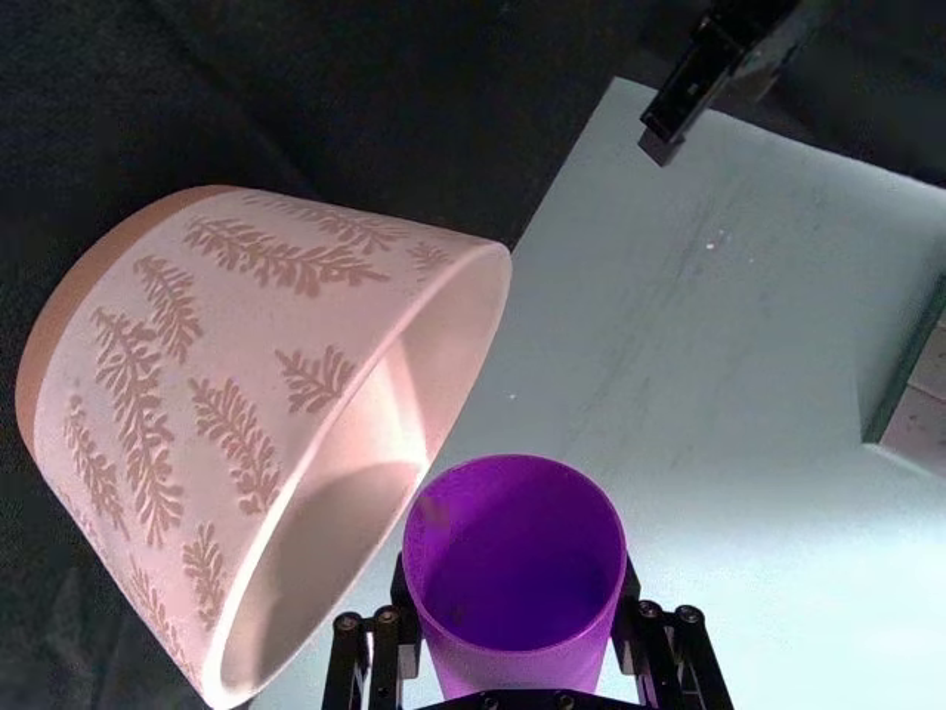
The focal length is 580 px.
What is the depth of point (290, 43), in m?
0.160
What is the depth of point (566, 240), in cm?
84.1
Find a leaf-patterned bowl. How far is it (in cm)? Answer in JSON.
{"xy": [247, 370], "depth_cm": 10.8}
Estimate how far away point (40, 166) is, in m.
0.118
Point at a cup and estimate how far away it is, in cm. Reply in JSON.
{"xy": [513, 540], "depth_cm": 16.7}
